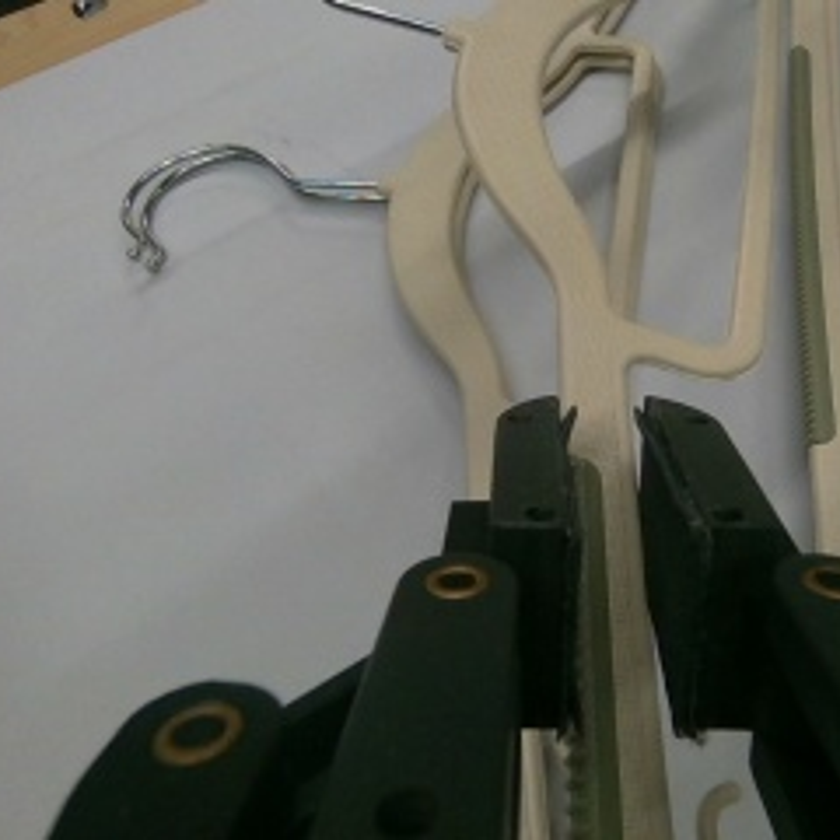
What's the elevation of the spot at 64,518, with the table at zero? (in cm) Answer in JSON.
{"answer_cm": 0.0}
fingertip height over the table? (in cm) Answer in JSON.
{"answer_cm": 5.9}
